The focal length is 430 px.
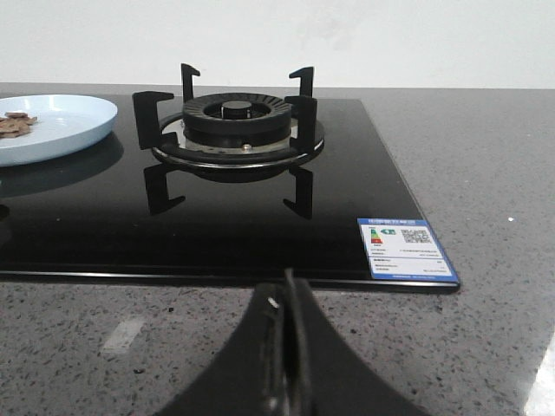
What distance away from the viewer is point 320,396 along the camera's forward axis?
0.07 m

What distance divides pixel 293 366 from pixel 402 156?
0.36 meters

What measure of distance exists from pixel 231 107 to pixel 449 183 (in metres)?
0.21

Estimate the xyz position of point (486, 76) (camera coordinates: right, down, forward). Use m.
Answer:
(0.337, -0.193, 0.687)

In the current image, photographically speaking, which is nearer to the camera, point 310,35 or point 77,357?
point 77,357

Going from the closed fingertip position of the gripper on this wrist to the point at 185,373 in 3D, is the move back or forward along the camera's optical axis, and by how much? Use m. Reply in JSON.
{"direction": "forward", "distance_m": 0.070}

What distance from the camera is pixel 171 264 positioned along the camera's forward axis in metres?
0.25

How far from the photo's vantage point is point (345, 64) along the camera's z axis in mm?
683

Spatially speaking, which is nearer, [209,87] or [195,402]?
[195,402]

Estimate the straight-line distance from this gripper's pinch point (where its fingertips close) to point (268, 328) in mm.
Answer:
29

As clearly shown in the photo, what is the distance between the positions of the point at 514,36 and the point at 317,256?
59.5cm

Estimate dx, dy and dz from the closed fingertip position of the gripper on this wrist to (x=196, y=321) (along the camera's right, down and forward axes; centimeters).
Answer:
(-4.2, 3.0, 9.6)

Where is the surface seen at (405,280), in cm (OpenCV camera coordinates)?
(7.1, 4.5, 23.3)

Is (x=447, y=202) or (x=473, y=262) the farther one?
(x=447, y=202)

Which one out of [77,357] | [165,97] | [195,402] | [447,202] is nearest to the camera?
[195,402]

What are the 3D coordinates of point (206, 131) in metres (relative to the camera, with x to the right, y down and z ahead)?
(-0.063, -0.061, 0.394)

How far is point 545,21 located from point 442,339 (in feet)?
2.10

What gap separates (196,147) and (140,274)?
178mm

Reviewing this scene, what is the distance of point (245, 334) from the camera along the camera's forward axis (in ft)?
0.28

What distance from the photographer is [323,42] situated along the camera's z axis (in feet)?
2.19

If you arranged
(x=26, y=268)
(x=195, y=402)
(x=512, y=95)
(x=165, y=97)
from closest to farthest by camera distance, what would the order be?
(x=195, y=402) → (x=26, y=268) → (x=165, y=97) → (x=512, y=95)

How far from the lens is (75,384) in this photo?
18.1 centimetres

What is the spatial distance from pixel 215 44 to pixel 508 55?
17.98 inches

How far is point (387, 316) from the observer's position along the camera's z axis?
216mm

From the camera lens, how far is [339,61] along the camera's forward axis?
681 mm

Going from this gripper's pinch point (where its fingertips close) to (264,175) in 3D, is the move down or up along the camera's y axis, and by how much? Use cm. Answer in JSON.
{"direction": "up", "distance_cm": 5.1}

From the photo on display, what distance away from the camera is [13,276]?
241 millimetres
